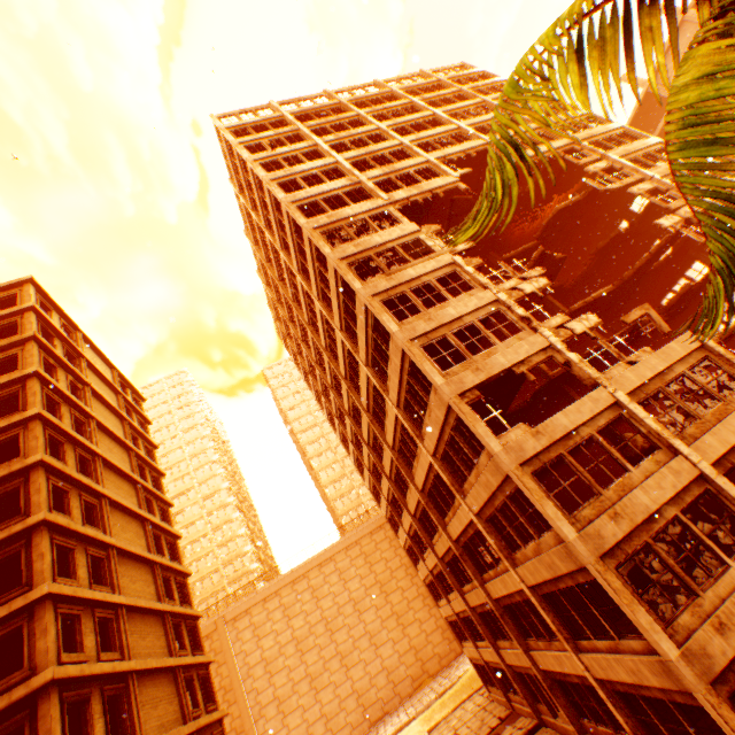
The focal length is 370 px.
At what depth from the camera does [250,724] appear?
133ft

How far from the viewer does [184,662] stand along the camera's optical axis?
2092 centimetres

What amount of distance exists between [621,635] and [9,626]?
20544 millimetres

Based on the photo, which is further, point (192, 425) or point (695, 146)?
point (192, 425)

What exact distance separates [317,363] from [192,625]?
20.8m

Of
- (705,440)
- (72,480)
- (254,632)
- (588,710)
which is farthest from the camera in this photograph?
(254,632)

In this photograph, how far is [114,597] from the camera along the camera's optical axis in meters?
17.4

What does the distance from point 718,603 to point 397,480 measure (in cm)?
1840

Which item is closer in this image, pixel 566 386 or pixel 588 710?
pixel 588 710

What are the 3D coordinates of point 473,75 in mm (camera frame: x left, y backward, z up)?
(-9810, -33938, 26991)

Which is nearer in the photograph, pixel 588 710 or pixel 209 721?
pixel 588 710

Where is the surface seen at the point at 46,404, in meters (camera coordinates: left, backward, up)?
(17.47, -20.00, -2.03)

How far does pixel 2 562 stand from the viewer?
1490cm

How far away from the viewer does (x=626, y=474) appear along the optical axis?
37.4 ft

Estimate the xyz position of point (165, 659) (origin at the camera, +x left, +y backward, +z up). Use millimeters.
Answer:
(10557, -19250, -15310)

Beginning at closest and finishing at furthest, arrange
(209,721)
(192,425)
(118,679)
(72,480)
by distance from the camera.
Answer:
(118,679) < (72,480) < (209,721) < (192,425)

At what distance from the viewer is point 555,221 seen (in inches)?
980

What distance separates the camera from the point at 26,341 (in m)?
21.8

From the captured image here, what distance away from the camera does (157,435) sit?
72188 mm

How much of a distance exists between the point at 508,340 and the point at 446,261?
5.23m

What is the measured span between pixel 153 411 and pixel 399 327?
76160mm

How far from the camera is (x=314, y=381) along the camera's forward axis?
1483 inches

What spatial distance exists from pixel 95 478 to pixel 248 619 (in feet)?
116
